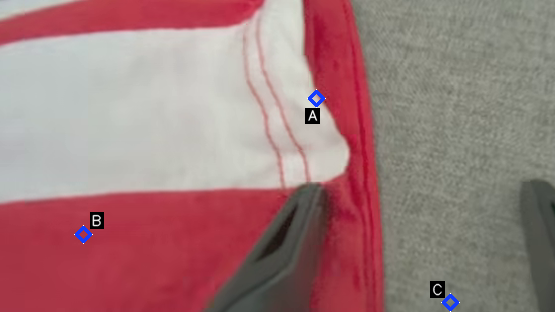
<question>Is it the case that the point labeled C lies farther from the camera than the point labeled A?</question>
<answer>No.</answer>
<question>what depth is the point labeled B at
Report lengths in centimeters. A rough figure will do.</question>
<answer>13 centimeters.</answer>
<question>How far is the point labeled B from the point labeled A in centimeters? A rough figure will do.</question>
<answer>6 centimeters.</answer>
